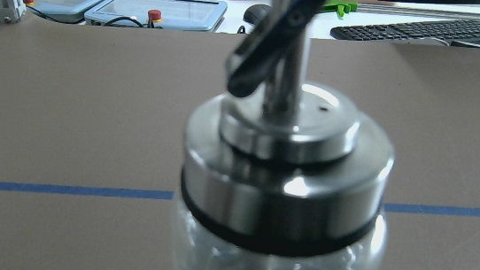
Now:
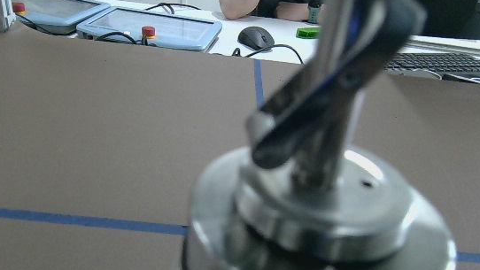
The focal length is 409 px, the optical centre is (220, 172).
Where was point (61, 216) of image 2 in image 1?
[81, 188]
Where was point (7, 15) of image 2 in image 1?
[18, 6]
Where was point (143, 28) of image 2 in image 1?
[149, 12]
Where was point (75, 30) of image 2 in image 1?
[83, 18]
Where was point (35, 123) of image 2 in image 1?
[52, 106]
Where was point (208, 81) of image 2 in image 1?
[214, 59]
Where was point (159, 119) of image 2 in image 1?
[168, 98]
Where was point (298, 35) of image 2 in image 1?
hidden
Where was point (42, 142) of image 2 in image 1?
[59, 123]
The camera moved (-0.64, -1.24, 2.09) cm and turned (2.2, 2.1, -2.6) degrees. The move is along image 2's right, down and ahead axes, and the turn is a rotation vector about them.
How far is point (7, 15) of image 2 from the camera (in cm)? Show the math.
Same point in image 1: (18, 6)
Lens distortion: small
With the camera's turn undone = (18, 6) rotated by (-2.2, -2.1, 2.6) degrees = (10, 12)
Disparity in x = 10 - 7 = 3 px, too small to triangulate
Depth by eye ≈ 59.2 cm
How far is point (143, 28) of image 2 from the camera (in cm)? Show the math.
Same point in image 1: (149, 12)
Lens distortion: small
With the camera's turn undone = (149, 12) rotated by (-2.2, -2.1, 2.6) degrees = (142, 25)
Disparity in y = 25 - 28 = -3 px, too small to triangulate
Depth by eye ≈ 87.4 cm
